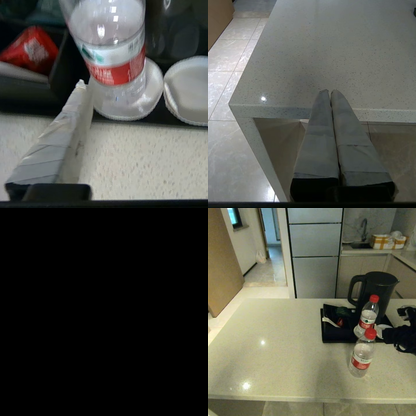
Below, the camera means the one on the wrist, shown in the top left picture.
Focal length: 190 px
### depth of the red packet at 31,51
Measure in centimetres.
About 24.7 centimetres

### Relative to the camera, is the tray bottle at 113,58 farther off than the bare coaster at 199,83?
No

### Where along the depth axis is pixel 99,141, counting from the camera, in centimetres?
About 23.0 centimetres

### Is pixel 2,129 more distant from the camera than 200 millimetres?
Yes

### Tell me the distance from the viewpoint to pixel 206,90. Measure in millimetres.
About 217 millimetres

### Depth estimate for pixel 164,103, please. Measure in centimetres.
About 22.6 centimetres

